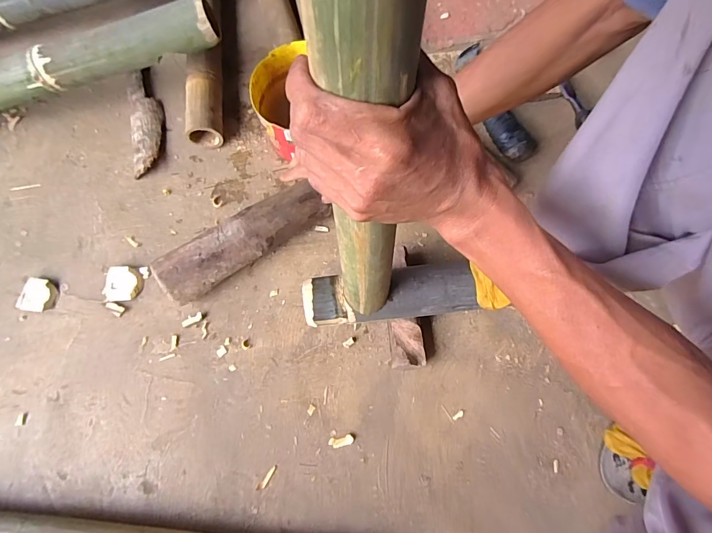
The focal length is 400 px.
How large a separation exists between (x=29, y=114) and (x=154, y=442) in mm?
587

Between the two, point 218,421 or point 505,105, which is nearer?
point 505,105

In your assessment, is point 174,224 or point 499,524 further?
point 174,224

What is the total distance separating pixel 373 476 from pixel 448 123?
0.456m

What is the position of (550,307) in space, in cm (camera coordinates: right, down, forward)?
(11.5, 2.4, 23.6)

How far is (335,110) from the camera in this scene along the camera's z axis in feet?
0.609

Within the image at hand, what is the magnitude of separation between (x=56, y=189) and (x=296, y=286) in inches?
16.53

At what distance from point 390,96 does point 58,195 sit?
2.156ft

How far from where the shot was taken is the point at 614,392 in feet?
0.748

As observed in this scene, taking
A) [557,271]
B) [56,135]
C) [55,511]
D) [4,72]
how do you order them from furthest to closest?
[56,135] → [4,72] → [55,511] → [557,271]

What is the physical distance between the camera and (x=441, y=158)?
0.692 feet

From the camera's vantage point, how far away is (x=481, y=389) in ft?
1.786

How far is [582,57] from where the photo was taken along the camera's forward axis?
1.114 feet

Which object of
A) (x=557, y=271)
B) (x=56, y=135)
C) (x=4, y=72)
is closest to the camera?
(x=557, y=271)

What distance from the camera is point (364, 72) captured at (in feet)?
0.567

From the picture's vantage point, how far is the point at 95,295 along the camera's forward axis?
1.897ft

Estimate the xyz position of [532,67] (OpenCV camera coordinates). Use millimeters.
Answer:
(155, -175, 352)

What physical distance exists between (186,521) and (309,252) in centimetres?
37.6

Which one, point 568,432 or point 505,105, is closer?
point 505,105

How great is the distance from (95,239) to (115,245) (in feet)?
0.107

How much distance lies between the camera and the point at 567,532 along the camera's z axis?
48.9 cm

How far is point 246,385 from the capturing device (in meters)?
0.544

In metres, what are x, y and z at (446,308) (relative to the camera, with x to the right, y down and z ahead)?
(0.115, 0.054, 0.506)
